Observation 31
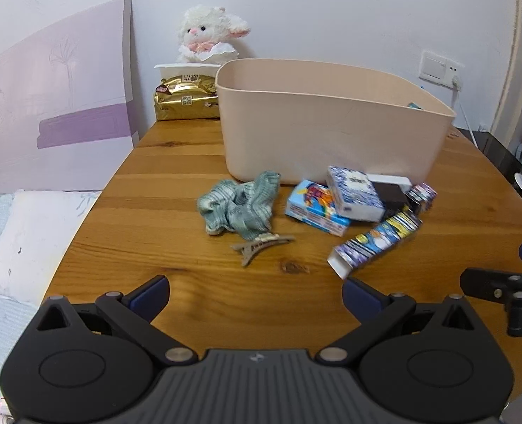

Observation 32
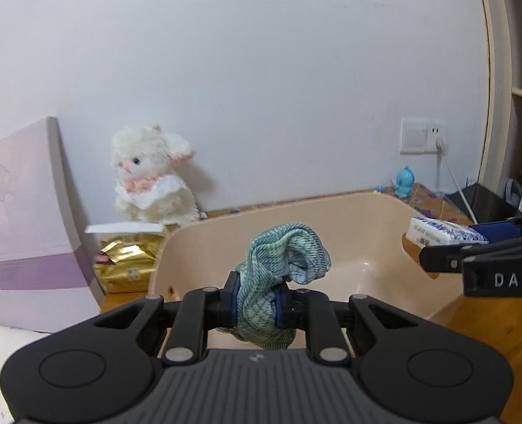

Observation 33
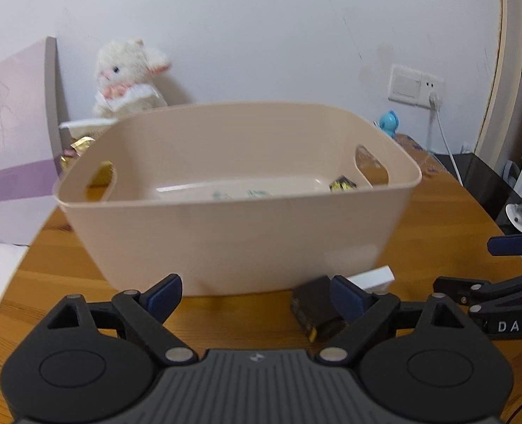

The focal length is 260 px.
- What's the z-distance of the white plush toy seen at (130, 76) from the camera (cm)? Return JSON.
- {"answer_cm": 38}
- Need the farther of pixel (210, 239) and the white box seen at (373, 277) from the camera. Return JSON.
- {"answer": "white box seen at (373, 277)"}
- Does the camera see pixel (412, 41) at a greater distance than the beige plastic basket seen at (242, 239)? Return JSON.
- {"answer": true}
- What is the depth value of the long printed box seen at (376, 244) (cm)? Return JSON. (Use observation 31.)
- {"answer_cm": 22}
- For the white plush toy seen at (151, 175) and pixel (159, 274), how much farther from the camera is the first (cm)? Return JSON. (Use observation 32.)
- {"answer_cm": 18}
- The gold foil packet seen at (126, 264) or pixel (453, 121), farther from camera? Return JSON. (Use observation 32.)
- {"answer": "pixel (453, 121)"}
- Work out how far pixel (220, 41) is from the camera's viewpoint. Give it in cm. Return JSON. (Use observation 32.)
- {"answer_cm": 42}
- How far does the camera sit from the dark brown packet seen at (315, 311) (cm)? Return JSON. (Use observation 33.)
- {"answer_cm": 19}
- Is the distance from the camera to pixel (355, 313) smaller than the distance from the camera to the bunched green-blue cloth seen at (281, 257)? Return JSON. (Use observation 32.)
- {"answer": true}
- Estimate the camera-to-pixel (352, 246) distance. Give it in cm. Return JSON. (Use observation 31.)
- {"answer_cm": 22}
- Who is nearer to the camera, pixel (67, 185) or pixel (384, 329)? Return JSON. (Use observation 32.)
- {"answer": "pixel (384, 329)"}
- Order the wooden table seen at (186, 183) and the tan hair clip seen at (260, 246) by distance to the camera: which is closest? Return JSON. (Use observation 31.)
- {"answer": "tan hair clip"}
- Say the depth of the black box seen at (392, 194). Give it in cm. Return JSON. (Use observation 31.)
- {"answer_cm": 26}
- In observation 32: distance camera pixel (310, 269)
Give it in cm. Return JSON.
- {"answer_cm": 12}
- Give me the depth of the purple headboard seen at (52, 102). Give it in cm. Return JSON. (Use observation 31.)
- {"answer_cm": 53}
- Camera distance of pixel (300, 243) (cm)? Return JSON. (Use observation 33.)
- {"answer_cm": 18}
